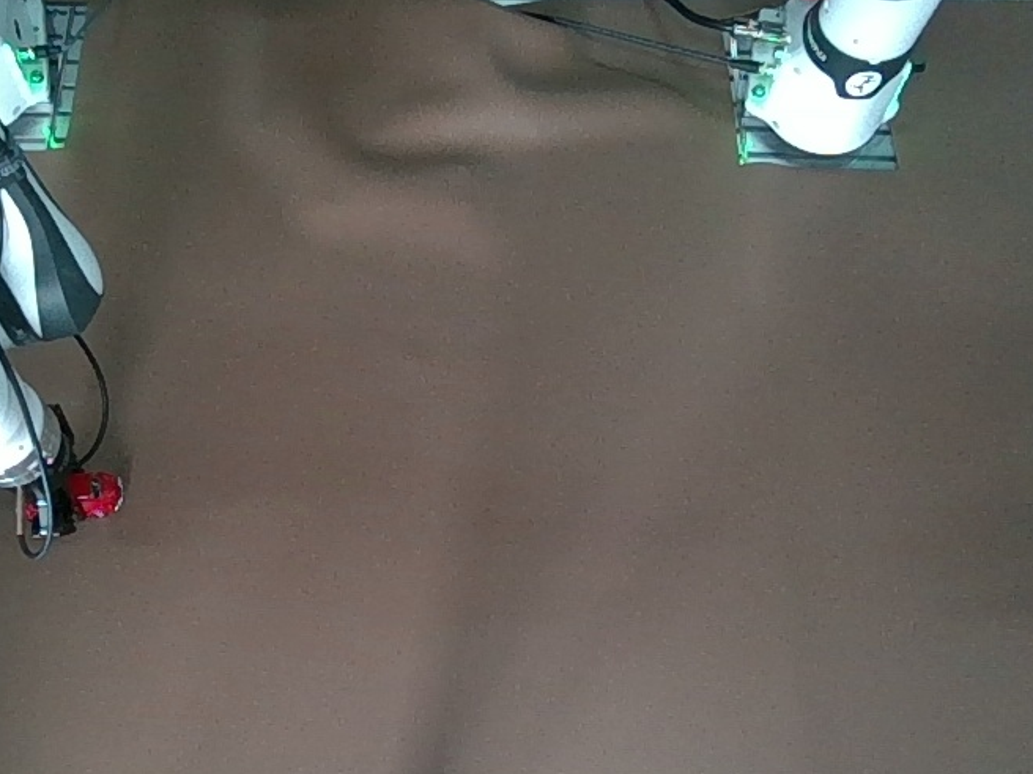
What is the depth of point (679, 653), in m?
1.05
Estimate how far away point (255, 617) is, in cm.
106.6
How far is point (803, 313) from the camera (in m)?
1.17
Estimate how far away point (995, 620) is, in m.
1.06
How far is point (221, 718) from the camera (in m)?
1.03
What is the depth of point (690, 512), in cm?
110.1
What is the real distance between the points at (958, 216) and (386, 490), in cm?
75.7
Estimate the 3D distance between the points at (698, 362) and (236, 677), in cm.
61.6
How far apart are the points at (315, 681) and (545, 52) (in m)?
0.82
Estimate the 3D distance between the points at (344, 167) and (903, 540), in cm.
75.4
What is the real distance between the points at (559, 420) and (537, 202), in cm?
28.3
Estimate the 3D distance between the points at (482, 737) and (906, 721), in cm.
42.7
